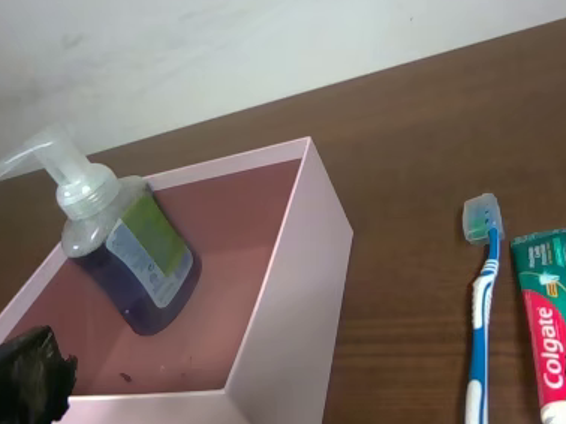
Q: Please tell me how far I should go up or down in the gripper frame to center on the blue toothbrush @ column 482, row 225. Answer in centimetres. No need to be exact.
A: down 9 centimetres
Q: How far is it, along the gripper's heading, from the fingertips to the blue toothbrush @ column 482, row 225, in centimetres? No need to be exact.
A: 21 centimetres
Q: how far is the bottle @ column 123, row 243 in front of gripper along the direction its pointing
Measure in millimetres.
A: 220 millimetres
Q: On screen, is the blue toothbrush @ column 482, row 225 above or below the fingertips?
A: above
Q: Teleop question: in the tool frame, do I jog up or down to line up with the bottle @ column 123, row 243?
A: down
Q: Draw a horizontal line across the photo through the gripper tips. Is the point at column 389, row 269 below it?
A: no
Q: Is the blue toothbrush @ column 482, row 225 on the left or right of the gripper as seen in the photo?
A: right
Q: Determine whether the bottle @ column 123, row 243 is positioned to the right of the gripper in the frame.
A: no
